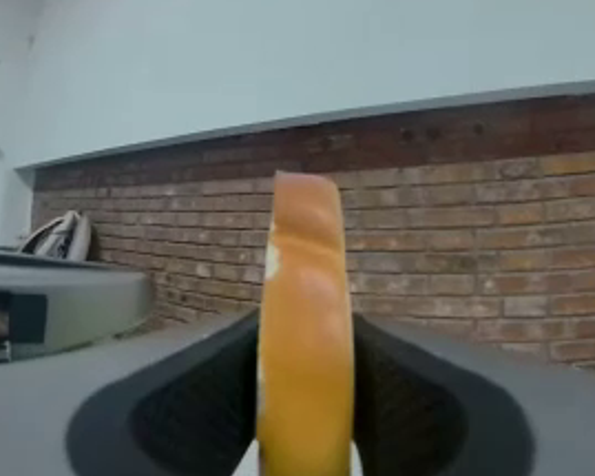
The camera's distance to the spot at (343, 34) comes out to 771 millimeters.
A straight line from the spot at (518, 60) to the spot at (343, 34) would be 453 millimeters long.
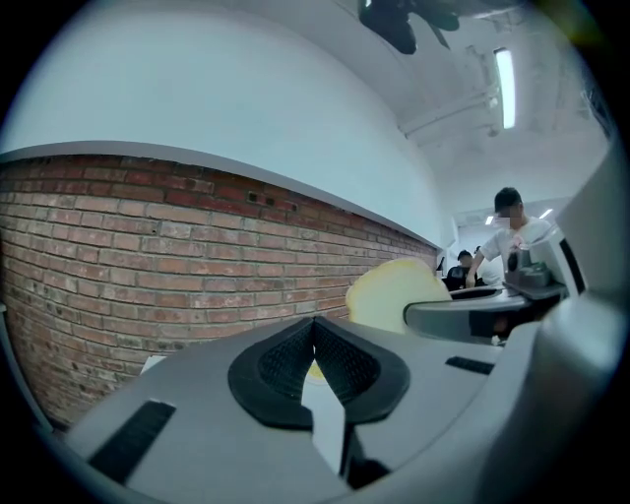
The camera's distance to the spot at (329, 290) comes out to 759 millimeters.
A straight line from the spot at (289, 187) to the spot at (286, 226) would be 168 millimeters long.
